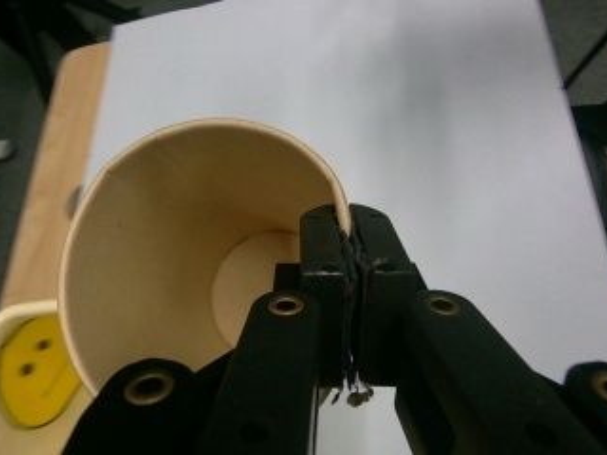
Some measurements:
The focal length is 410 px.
straight-line distance the paper cup near (184, 256) to the yellow smiley disc near (36, 372)	200 millimetres
line length the point at (59, 383) to the point at (209, 194)	239 millimetres
farther-by the yellow smiley disc near (36, 372) vs the paper cup near (184, 256)	117 millimetres
